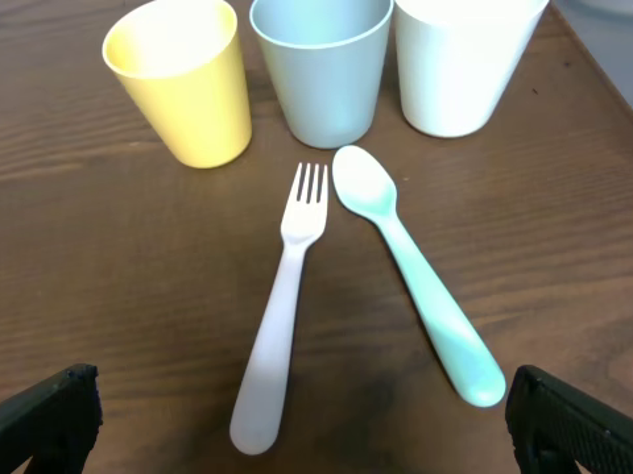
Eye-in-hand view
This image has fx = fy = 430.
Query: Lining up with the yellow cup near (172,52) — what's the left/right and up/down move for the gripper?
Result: Left 3.1 inches, up 2.3 inches.
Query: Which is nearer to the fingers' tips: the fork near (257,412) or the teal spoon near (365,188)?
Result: The fork.
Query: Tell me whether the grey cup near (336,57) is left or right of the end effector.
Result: Right.
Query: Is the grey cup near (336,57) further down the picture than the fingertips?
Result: No.
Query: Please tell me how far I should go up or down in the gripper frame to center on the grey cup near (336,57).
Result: Up 2.3 inches.
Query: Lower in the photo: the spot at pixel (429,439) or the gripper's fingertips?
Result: The spot at pixel (429,439).
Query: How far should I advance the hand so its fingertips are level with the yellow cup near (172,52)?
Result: 8.7 inches.
